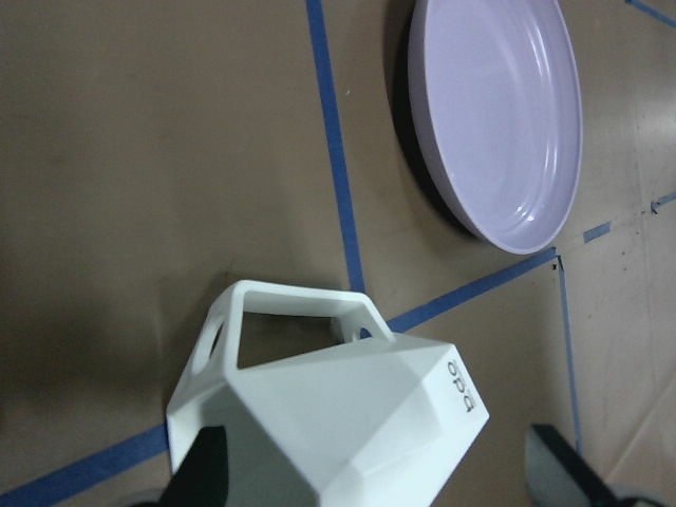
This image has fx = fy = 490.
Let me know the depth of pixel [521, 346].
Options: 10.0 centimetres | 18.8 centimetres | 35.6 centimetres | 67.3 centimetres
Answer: 35.6 centimetres
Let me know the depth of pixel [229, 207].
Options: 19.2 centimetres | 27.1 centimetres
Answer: 19.2 centimetres
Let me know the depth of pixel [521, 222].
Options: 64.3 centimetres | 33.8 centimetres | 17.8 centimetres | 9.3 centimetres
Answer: 33.8 centimetres
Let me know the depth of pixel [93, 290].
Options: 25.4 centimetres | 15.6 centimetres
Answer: 15.6 centimetres
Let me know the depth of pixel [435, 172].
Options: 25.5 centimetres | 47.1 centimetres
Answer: 25.5 centimetres
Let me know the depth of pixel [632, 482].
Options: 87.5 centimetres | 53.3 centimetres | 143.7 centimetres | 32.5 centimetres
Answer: 53.3 centimetres
